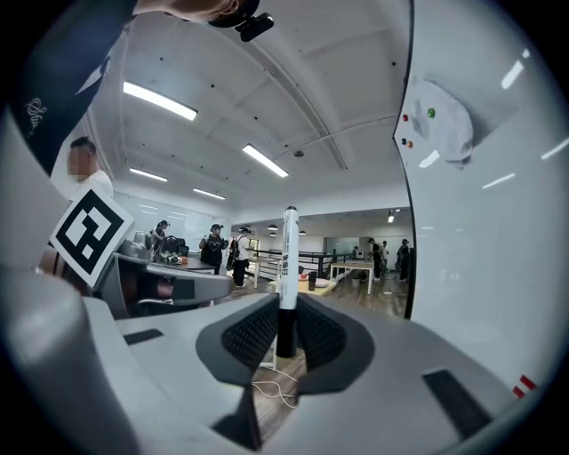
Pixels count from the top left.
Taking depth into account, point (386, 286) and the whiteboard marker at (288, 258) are 15.4 ft apart.
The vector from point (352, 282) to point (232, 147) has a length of 17.5 ft.
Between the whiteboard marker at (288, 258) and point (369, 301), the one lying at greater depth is point (369, 301).
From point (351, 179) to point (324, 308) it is 12.5 ft.
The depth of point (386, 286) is 10.9 ft.
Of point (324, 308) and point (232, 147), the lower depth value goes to point (324, 308).
